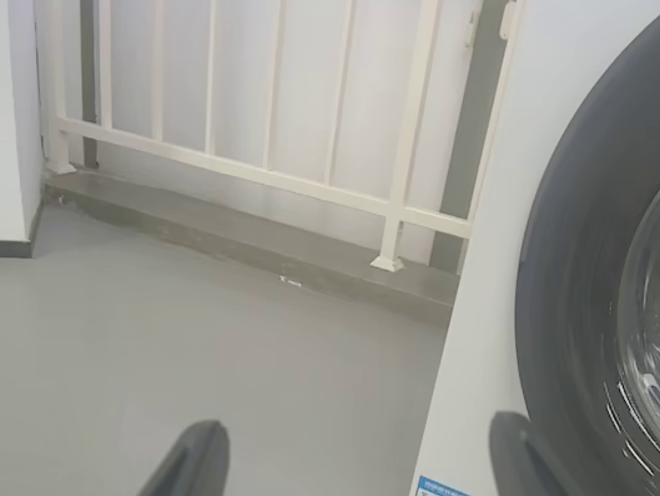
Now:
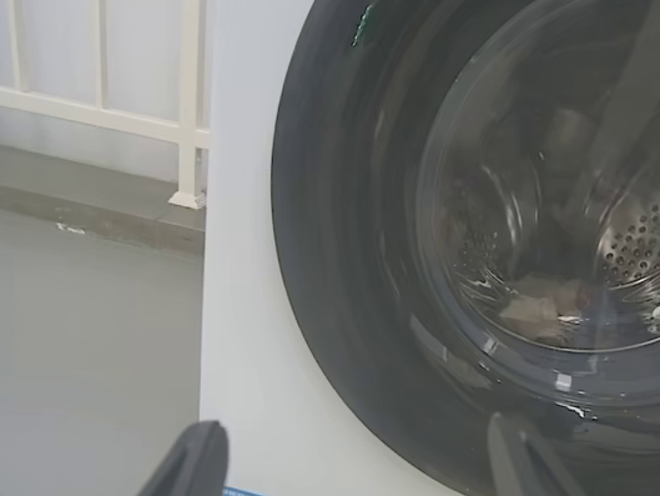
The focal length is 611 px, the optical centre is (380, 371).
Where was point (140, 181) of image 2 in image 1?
[346, 246]
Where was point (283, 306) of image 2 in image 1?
[508, 344]
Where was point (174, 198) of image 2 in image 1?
[375, 261]
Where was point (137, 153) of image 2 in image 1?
[347, 223]
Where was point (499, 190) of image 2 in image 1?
out of view
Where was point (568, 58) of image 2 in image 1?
out of view
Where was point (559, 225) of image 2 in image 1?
out of view
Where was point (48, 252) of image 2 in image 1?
[269, 299]
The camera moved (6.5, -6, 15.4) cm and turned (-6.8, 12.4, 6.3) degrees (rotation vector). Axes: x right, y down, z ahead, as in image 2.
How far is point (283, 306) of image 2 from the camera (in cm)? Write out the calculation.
Same point in image 1: (508, 344)
Lens distortion: small
With the camera's turn undone = (508, 344) rotated by (6.8, -12.4, -6.3) degrees = (367, 265)
Parallax in x = 367 − 283 = 84 px
Pixels from centre = 367 − 380 = -13 px
Depth = (focal length × move right − pixels from centre × move ahead) / parallax = (611 × 6.5 − (-13) × 15.4) / 84 = (3971.5 − (-200.2)) / 84 = 4171.7 / 84 = 49.7 cm
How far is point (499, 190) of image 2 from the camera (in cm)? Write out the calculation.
Same point in image 1: out of view, so can't triangulate
Estimated depth ≈ 43.5 cm
